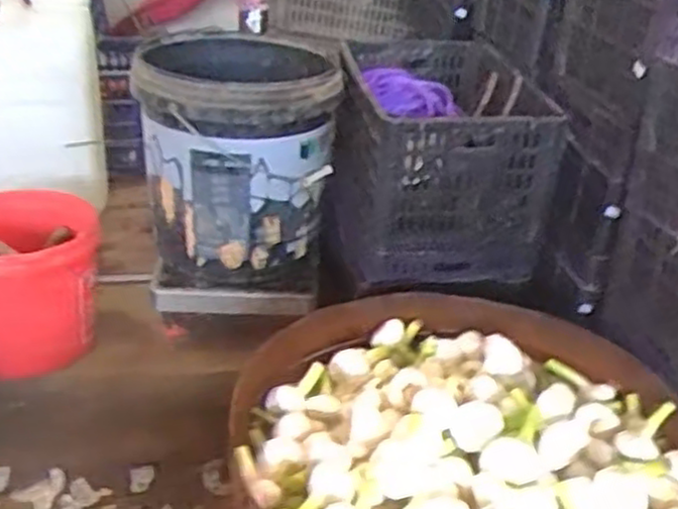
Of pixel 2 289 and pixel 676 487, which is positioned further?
pixel 2 289

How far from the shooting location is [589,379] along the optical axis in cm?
112.9

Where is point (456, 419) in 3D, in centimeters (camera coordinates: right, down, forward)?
(14.7, 20.7, 94.3)

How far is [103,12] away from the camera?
91.91 inches

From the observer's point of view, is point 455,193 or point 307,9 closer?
point 455,193

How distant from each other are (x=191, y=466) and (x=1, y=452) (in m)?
0.35

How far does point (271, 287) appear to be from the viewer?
1.39 meters

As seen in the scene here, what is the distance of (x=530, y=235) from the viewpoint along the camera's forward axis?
1.29 meters

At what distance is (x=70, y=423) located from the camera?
4.612ft

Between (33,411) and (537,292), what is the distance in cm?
93.6

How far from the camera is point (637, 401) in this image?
3.440 ft

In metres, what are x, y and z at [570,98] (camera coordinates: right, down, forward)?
(0.413, -0.278, 1.338)

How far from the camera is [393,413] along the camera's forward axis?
0.97 metres

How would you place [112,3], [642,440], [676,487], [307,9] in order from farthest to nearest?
[112,3]
[307,9]
[642,440]
[676,487]

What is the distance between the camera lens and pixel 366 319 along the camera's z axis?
117.7 centimetres

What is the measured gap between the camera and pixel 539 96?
1298 millimetres

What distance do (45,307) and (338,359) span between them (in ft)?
1.71

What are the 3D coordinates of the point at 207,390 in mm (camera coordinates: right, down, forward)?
(-236, 244, 1359)

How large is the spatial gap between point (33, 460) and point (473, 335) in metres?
0.87

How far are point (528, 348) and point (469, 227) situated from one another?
0.24 meters

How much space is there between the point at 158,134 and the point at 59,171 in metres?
0.61

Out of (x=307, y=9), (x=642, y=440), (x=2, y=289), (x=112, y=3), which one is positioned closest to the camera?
(x=642, y=440)
